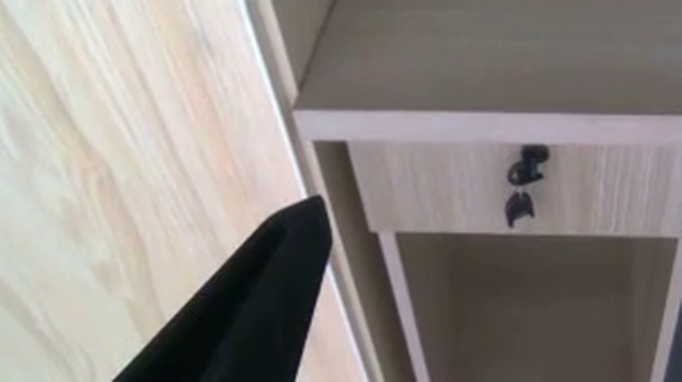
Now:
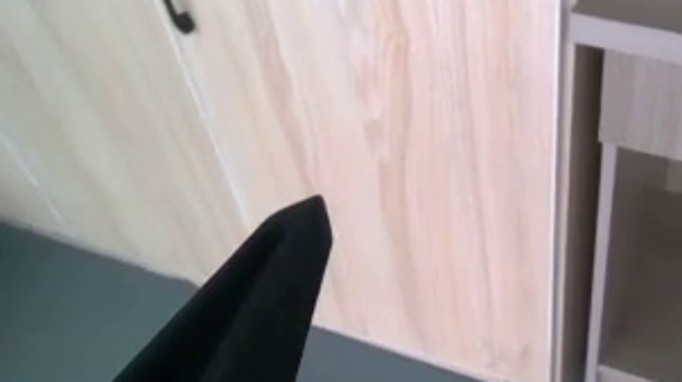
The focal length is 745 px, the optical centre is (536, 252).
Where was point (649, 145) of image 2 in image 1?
[426, 225]
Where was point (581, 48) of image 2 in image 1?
[319, 144]
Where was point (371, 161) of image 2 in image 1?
[115, 304]
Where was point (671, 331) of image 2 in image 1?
[512, 376]
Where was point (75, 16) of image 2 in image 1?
out of view
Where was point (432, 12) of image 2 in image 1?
[128, 136]
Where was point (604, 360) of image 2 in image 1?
out of view
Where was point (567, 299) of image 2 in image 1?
out of view
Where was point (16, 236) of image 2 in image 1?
out of view
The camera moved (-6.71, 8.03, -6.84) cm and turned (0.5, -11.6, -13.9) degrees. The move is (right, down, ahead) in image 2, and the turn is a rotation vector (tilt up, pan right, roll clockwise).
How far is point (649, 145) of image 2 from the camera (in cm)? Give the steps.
Match in image 1: (426, 225)
Lens distortion: small
Corrected for the turn = (426, 225) rotated by (-0.5, 11.6, 13.9) degrees = (585, 224)
Disparity in y = 224 - 145 = 79 px
Pixels from centre = 224 - 252 = -28 px
Depth = (focal length × move down - pixels from centre × move ahead) / disparity = (745 × 8.03 - (-28) × (-6.84)) / 79 = (5982.35 - 191.52) / 79 = 5790.83 / 79 = 73.3 cm
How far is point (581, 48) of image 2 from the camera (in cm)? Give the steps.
Match in image 1: (319, 144)
Lens distortion: small
Corrected for the turn = (319, 144) rotated by (-0.5, 11.6, 13.9) degrees = (504, 125)
Disparity in x = 504 - 581 = -77 px
Pixels from centre = 504 - 536 = -32 px
Depth = (focal length × move right - pixels from centre × move ahead) / disparity = (745 × (-6.71) - (-32) × (-6.84)) / (-77) = (-4998.95 - 218.88) / (-77) = -5217.83 / (-77) = 67.8 cm
